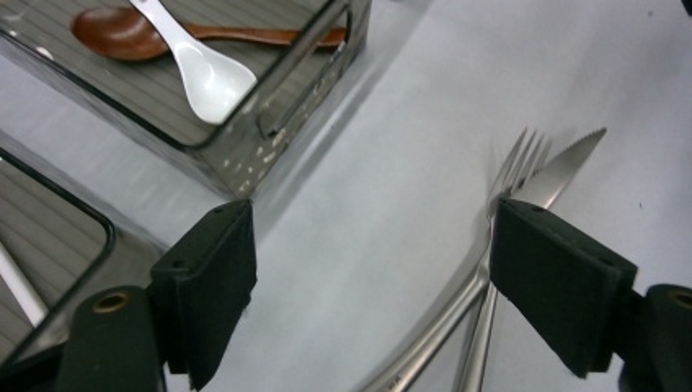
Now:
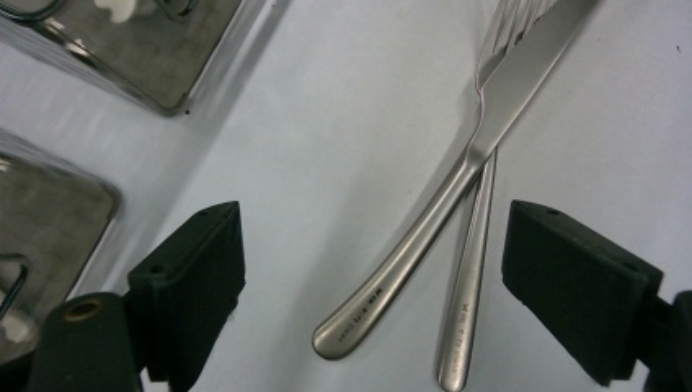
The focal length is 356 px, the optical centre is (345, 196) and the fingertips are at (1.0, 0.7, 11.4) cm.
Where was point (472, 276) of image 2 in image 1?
[475, 376]
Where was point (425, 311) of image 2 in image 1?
out of view
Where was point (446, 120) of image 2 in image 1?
[461, 237]
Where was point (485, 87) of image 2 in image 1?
[494, 216]
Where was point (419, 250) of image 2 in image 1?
[433, 346]
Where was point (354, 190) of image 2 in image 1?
[383, 286]
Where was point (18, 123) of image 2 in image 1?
[108, 191]
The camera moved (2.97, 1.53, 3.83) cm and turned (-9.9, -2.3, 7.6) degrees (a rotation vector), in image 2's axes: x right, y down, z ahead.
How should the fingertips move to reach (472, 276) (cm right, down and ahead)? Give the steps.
Match in image 1: (475, 376)
Lens distortion: small
Without the rotation = (475, 376) rotated by (9.9, 2.3, -7.6) degrees = (500, 288)
Shift in x = 500 − 472 = 28 px
Pixels from centre = 500 − 345 = 155 px
Depth = (focal length × move right − pixels from centre × move ahead) ÷ shift = (356 × 2.97 − 155 × 3.83) ÷ 28 = (1057.32 − 593.65) ÷ 28 = 463.67 ÷ 28 = 16.6 cm
Right of the camera = (x − centre x) × depth ÷ focal length = (472 − 345) × 16.6 ÷ 356 = 5.9 cm
Down from the camera = (y − centre y) × depth ÷ focal length = (276 − 196) × 16.6 ÷ 356 = 3.7 cm
From the fingertips = (right, down, depth) − fingertips = (5.9, 3.7, 16.6) − (1.0, 0.7, 11.4) = (4.9, 3.0, 5.2) cm
Is that point where the fingertips would close? no
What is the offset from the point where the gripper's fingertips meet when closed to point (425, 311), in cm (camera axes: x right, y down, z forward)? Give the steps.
Match in image 1: out of view, so can't triangulate
Estimated depth ≈ 15.9 cm
Right of the camera = (x − centre x) × depth ÷ focal length = (425 − 345) × 15.9 ÷ 356 = 3.6 cm
Down from the camera = (y − centre y) × depth ÷ focal length = (311 − 196) × 15.9 ÷ 356 = 5.1 cm
From the fingertips = (right, down, depth) − fingertips = (3.6, 5.1, 15.9) − (1.0, 0.7, 11.4) = (2.6, 4.4, 4.5) cm
Is that point where the fingertips would close? no
